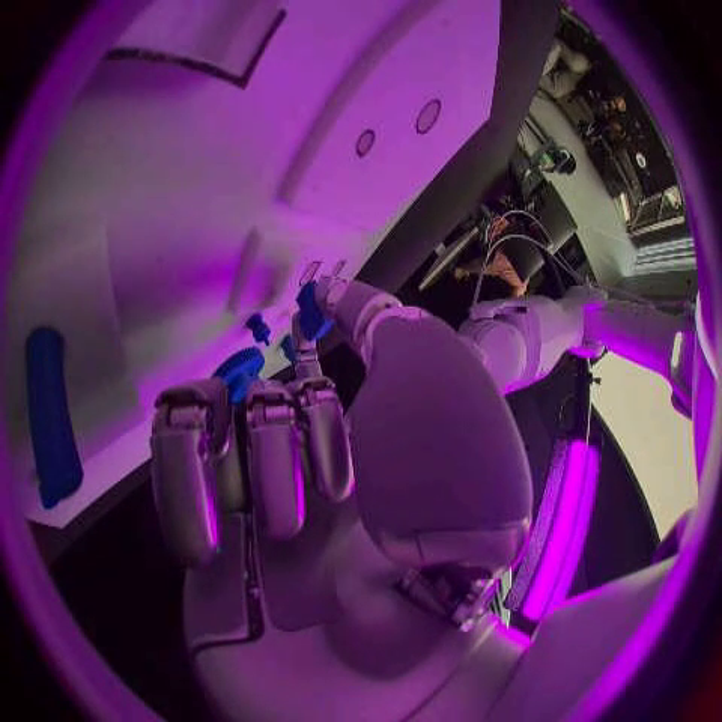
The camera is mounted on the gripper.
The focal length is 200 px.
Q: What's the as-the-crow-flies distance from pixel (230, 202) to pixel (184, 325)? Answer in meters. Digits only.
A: 0.06
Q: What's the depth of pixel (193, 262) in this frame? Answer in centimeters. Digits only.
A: 7
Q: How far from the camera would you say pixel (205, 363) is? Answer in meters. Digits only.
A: 0.13
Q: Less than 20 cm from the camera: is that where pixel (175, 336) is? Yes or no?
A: yes
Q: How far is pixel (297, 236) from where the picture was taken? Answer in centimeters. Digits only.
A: 10
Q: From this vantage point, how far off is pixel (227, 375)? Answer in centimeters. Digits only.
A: 15
